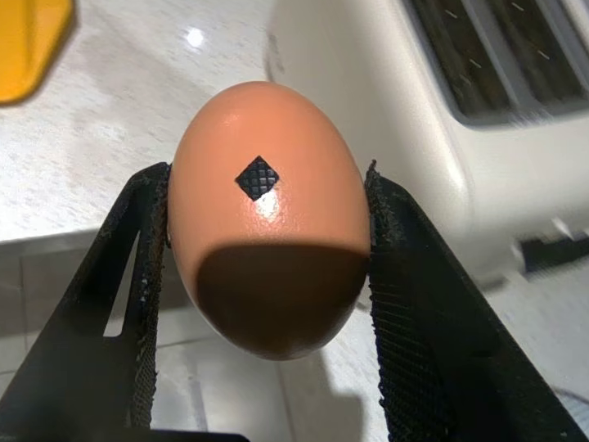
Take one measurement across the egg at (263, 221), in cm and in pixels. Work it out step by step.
True span ≈ 4.5 cm
Endpoints: (168, 221), (368, 221)
Apparent span = 368 - 168 = 200 px
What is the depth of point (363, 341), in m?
0.363
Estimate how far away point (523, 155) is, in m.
0.220
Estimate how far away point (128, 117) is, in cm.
40.1
